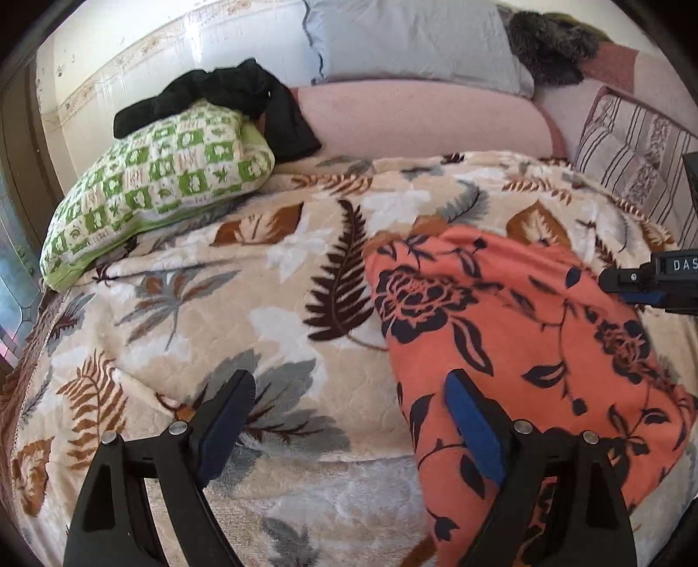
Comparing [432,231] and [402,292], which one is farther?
[432,231]

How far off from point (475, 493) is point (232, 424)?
0.317 ft

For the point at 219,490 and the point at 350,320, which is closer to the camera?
the point at 219,490

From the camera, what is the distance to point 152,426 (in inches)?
5.97

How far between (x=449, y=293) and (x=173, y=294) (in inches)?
11.30

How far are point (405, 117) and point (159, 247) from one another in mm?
504

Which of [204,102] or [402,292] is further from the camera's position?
[204,102]

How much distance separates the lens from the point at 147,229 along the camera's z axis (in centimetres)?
34.8

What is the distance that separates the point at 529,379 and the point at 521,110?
2.337 feet

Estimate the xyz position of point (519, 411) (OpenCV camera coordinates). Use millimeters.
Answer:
(83, 54, 102)

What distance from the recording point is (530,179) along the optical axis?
417 mm

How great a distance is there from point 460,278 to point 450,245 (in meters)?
0.034

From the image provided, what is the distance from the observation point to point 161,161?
290 mm

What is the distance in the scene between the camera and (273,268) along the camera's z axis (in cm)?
28.2

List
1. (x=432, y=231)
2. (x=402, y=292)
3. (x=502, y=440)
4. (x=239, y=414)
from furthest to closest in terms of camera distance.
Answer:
(x=432, y=231)
(x=402, y=292)
(x=239, y=414)
(x=502, y=440)

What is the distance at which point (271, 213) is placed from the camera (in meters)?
0.341

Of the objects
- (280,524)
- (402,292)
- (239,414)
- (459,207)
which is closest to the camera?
(239,414)

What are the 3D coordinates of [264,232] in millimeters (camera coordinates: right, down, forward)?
(-109, -89, 331)

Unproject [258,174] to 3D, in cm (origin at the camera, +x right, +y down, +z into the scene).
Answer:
(-13.5, -18.9, 35.5)

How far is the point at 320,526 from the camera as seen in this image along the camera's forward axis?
0.361 ft

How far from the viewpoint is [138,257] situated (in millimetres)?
307

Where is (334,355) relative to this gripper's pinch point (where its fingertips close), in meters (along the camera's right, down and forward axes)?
(-0.010, 0.007, 0.069)

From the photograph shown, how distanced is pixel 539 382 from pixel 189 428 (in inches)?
6.19

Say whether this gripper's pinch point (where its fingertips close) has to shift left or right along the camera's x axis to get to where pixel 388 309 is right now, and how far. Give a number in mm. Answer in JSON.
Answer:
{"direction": "right", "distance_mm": 27}

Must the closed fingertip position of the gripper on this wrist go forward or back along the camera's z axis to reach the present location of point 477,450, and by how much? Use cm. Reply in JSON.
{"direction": "back", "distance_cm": 5.7}

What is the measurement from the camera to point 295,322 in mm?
226

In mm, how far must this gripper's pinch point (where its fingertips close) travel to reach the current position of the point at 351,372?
61
